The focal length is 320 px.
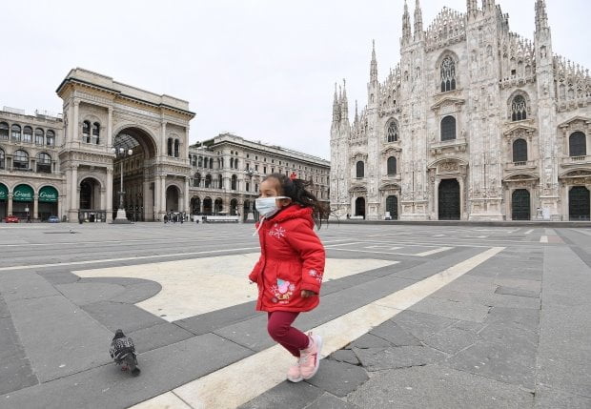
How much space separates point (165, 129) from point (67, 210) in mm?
16789

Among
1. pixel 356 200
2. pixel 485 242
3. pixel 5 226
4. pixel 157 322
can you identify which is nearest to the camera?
pixel 157 322

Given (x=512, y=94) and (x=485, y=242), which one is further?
(x=512, y=94)

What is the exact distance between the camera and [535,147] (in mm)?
30516

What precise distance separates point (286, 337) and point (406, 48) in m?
43.6

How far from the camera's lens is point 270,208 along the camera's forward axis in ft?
6.73

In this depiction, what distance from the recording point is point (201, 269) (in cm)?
543

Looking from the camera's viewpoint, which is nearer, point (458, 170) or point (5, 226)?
point (5, 226)

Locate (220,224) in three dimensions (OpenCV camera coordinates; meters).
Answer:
(-8.27, 2.21, 35.31)

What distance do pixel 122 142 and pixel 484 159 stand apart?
55416mm

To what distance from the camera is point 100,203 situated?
1612 inches

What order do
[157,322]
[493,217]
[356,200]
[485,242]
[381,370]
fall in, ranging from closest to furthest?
[381,370], [157,322], [485,242], [493,217], [356,200]

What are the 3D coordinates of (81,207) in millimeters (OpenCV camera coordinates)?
(-34593, 462, 51625)

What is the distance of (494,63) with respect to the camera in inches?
1276

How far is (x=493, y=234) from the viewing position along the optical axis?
643 inches

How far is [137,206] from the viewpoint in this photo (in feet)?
177

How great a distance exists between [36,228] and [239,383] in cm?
2632

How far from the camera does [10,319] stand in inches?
112

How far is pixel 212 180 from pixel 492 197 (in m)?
45.9

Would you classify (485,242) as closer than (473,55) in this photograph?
Yes

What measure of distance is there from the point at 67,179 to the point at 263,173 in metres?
32.9

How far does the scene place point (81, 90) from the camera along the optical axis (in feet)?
127

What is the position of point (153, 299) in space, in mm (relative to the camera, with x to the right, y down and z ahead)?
(-1569, 1056, 3539)
